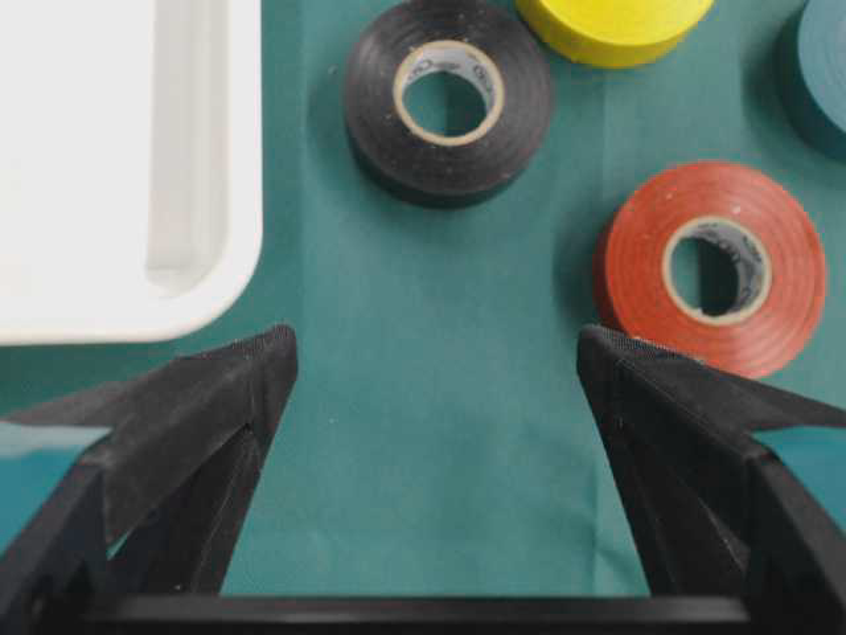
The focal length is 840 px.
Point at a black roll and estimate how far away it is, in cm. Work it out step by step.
Position in the image: (465, 39)
Edges: (345, 103), (553, 103)
Size in the image = 553 − 345 = 208 px
True size ≈ 6.9 cm
Distance from the camera = focal length × true size ÷ size in the image = 840 × 6.9 ÷ 208 = 27.9 cm
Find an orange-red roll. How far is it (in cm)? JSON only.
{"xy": [721, 204], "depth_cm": 27.9}
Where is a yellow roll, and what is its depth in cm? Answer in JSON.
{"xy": [606, 33], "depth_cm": 28.6}
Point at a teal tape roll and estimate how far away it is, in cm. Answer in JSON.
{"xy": [812, 65], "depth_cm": 29.2}
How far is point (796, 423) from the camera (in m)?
0.101
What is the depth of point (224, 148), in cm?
24.7
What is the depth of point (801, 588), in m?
0.083
